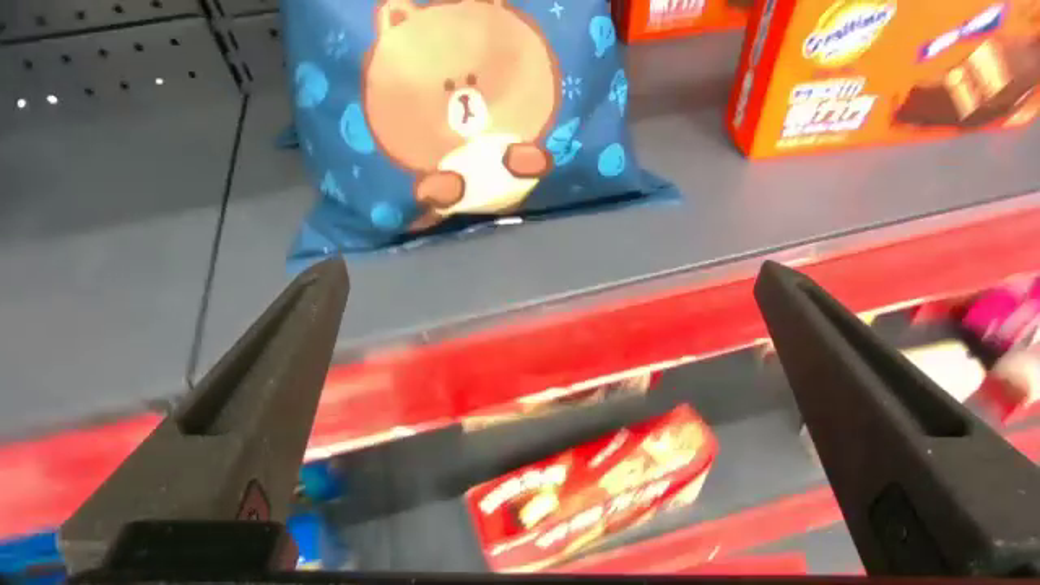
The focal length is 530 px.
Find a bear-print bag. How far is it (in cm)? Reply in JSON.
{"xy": [460, 95], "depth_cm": 23.3}
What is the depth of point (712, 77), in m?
0.387
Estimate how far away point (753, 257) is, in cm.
26.4
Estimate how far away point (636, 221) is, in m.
0.288
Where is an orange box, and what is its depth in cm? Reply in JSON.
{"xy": [868, 72], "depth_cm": 28.3}
